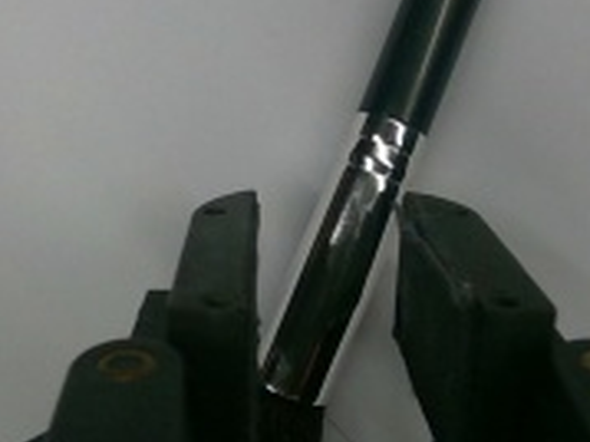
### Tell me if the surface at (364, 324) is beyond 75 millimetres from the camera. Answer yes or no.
yes

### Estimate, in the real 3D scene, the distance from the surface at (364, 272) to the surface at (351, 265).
2 millimetres

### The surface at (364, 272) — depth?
100 millimetres

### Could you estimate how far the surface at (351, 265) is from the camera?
101 millimetres

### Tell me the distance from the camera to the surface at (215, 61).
119 millimetres

